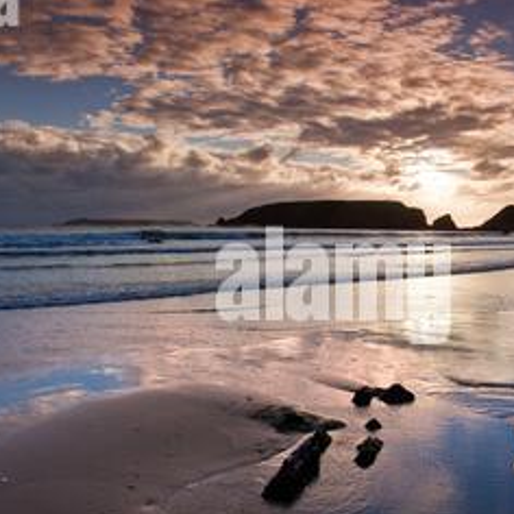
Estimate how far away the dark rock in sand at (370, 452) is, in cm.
525.6
